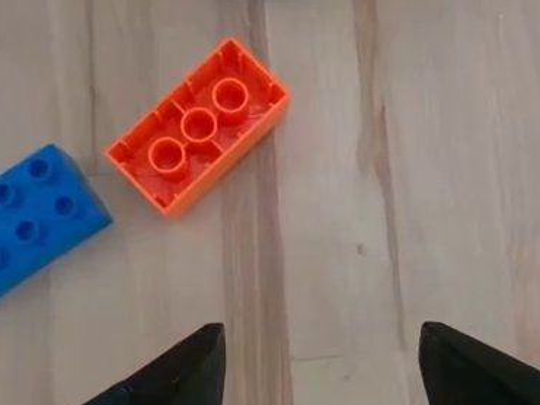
Suppose the frame gets spun around a half turn. Would the orange block at pixel (181, 147) then be to the right or left of the blue block at pixel (29, 216)?
A: right B: left
-> B: left
If the blue block at pixel (29, 216) were knocked straight sideways toward the closer of the photo's left and right edges, which edge would it head for, left or right?
A: right B: left
-> B: left
Looking from the bottom of the picture upward, is the blue block at pixel (29, 216) seen later than the orange block at pixel (181, 147)?
A: yes B: no
-> B: no
